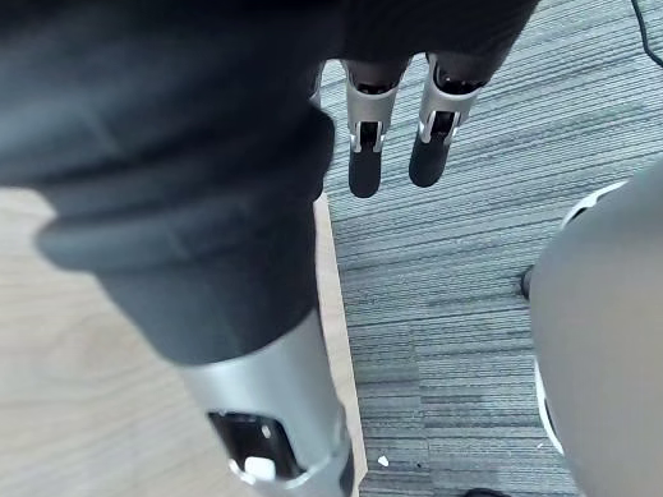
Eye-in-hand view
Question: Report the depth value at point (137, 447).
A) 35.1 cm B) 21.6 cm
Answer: B)

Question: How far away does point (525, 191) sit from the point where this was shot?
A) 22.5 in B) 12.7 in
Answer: A)

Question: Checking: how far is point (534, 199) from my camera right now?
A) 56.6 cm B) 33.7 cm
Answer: A)

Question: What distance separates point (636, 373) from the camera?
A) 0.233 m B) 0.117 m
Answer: B)

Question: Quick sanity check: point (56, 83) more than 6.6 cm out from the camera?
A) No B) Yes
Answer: A)

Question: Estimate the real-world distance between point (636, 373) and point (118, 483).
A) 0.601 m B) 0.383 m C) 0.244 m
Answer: C)

